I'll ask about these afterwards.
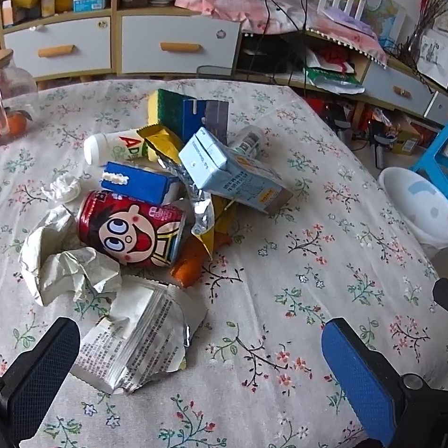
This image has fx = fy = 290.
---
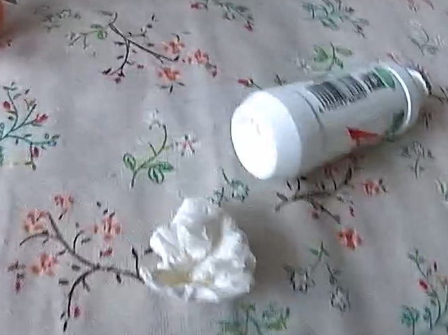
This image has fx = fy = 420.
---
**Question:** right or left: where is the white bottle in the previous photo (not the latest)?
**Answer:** left

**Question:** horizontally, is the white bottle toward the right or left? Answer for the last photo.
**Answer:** right

